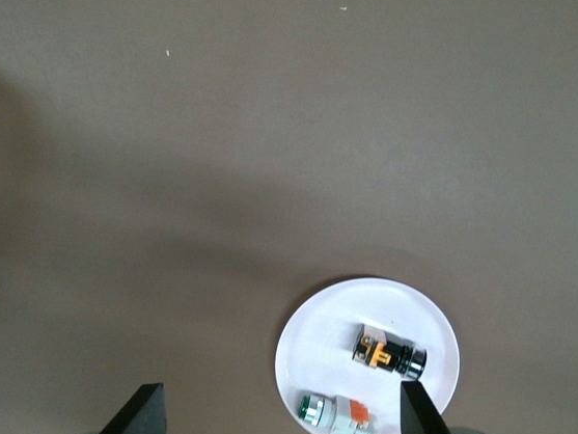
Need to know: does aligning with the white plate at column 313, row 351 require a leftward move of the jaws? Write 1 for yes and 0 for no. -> 0
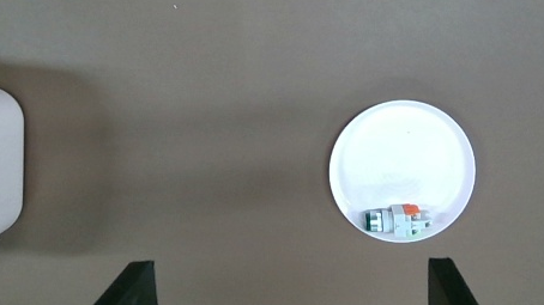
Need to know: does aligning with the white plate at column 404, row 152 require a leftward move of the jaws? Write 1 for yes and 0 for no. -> 0
